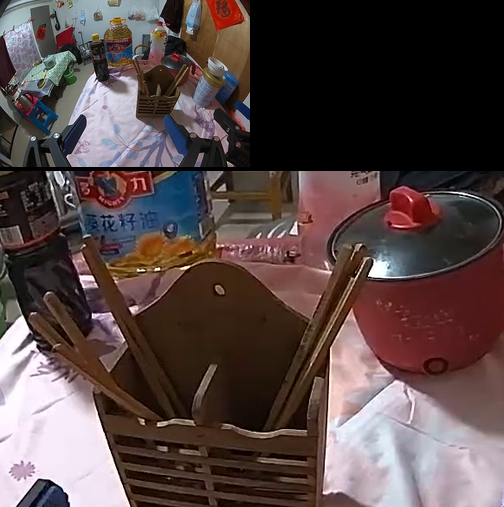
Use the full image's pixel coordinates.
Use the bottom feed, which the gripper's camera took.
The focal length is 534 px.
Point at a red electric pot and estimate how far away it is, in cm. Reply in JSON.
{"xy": [435, 290], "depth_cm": 42.3}
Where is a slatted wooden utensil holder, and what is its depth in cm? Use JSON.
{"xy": [222, 462], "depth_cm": 33.4}
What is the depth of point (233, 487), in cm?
34.5
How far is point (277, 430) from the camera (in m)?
0.35
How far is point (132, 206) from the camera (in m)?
0.57
